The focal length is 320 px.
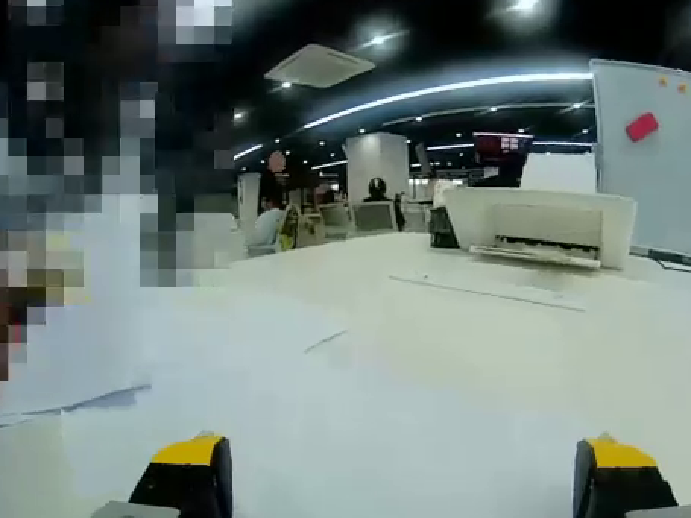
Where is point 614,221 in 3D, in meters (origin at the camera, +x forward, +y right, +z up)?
(0.434, 0.485, 0.090)

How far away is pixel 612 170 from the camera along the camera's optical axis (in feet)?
2.129

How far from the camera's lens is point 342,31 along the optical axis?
2.602 metres

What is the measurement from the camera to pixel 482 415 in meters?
0.148

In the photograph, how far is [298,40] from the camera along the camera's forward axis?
2.614 meters

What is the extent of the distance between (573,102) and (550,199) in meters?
4.855

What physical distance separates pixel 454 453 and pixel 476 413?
0.035 m

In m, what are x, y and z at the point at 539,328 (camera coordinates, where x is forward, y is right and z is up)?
(0.251, 0.178, -0.062)

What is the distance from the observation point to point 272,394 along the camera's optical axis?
0.633ft

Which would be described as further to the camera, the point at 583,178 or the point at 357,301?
the point at 583,178

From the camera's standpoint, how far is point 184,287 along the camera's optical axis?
53.8 cm

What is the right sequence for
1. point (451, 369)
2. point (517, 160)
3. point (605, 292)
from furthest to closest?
point (517, 160)
point (605, 292)
point (451, 369)

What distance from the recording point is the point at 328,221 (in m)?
3.996

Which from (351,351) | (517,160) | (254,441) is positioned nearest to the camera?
(254,441)

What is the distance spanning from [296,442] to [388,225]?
2.974 m

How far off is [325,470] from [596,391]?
0.562ft

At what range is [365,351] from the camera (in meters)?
0.245

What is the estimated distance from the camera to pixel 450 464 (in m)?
0.117

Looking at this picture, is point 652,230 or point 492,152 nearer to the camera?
point 652,230

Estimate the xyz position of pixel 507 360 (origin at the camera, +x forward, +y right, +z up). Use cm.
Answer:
(20.4, 11.8, -7.4)

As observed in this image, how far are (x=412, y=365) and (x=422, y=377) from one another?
18 mm

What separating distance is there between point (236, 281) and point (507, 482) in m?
0.521

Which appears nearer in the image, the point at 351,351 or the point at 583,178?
the point at 351,351
